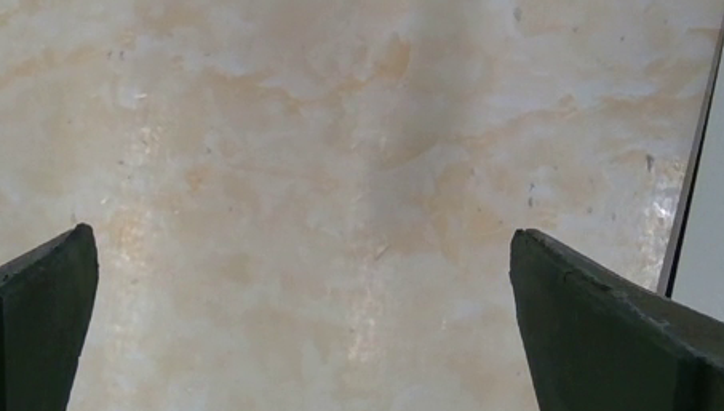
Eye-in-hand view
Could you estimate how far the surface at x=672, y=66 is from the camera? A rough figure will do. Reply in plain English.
Its depth is about 294 millimeters.

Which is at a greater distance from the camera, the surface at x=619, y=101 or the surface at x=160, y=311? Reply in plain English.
It's the surface at x=160, y=311.

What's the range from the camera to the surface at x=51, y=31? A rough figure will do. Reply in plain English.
It's 344 millimeters away.

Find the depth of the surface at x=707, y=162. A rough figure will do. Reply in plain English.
It's 295 millimeters away.

